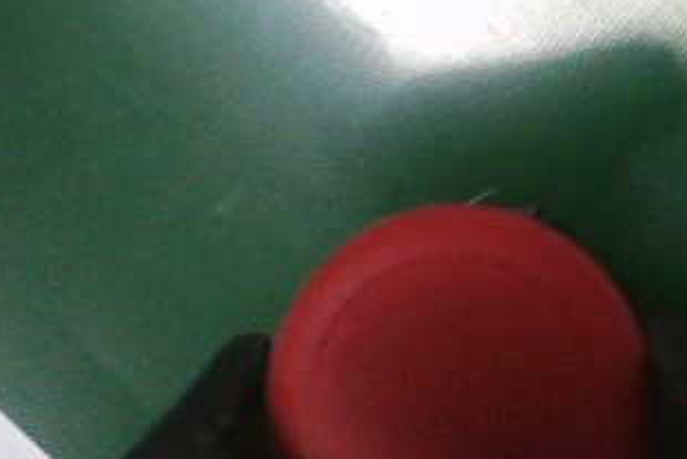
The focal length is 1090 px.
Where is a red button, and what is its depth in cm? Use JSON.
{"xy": [459, 366], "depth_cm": 9.7}
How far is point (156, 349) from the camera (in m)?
0.185
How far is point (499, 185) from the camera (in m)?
0.180
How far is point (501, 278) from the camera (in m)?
0.099
